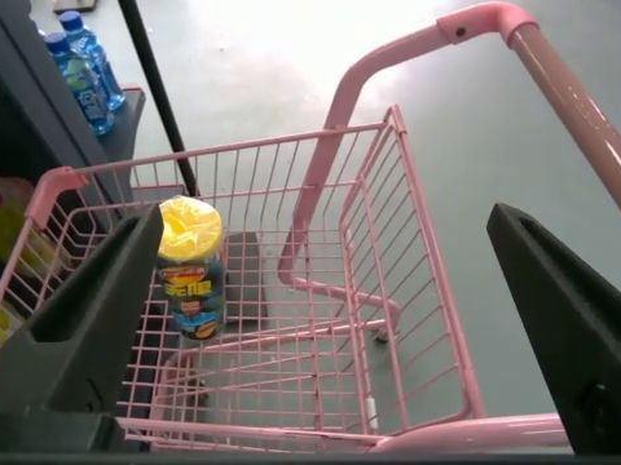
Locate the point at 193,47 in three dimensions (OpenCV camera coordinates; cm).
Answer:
(-56.5, -88.8, 200.7)

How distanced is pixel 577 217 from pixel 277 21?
5.276 feet

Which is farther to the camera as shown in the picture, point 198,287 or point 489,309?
point 489,309

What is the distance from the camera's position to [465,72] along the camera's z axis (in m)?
1.876

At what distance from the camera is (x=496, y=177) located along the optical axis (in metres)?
1.518

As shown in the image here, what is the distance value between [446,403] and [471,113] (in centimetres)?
115.2

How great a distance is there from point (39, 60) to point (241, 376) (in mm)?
770

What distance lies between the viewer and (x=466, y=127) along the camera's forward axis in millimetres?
1669

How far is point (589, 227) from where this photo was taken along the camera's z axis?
1.388 m

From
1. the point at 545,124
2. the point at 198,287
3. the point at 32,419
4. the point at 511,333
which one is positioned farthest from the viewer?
the point at 545,124

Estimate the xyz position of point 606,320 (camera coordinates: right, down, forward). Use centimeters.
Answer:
(5.7, 1.7, 8.6)

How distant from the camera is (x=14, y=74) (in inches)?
19.44

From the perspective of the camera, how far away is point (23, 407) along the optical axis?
6.2 cm

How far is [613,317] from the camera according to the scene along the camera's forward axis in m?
0.086

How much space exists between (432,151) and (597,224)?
1.877ft

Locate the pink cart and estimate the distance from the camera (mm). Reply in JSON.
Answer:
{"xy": [551, 65], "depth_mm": 358}

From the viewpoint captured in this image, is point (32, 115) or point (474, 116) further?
point (474, 116)

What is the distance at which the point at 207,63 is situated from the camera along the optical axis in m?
1.921
